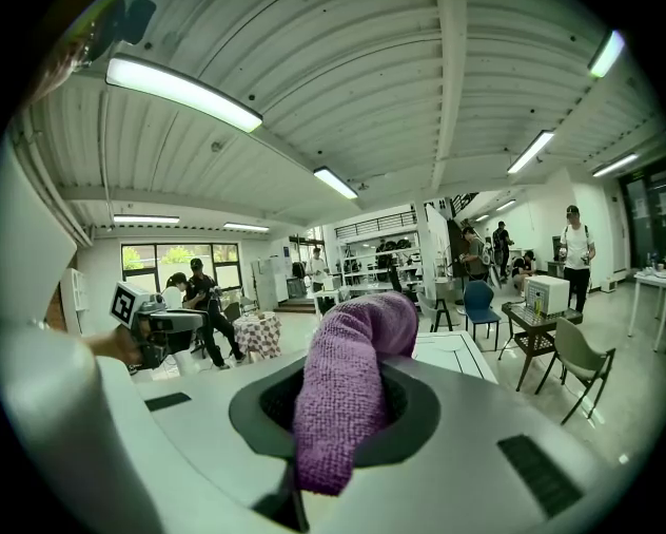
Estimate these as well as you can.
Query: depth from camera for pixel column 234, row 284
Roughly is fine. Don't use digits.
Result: Five hundred six centimetres
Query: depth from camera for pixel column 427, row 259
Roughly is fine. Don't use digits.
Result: Three hundred fifty-nine centimetres
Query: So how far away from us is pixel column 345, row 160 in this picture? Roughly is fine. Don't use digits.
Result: Two hundred forty centimetres
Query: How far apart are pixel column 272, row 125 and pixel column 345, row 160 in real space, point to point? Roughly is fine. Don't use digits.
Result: One hundred thirty-three centimetres
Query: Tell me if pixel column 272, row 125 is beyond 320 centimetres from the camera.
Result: No
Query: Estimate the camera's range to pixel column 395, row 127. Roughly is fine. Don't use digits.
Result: One hundred sixty-six centimetres
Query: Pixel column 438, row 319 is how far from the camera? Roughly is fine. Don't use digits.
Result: One hundred sixty-five centimetres
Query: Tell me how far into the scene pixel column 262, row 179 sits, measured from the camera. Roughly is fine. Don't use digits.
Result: Two hundred fifty-five centimetres
